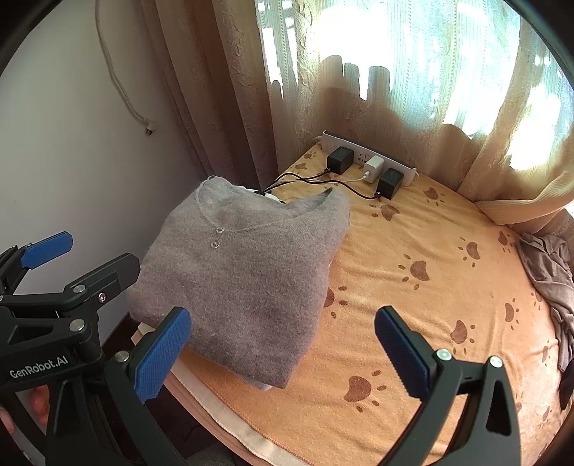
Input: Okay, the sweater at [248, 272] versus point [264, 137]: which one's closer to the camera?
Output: Looks like the sweater at [248, 272].
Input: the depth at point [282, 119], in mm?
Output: I'd say 526mm.
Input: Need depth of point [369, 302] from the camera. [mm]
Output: Its depth is about 313mm.
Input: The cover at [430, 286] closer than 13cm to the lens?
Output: no
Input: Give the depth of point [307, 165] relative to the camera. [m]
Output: Estimated at 0.507m.
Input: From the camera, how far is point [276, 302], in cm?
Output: 20.0cm.
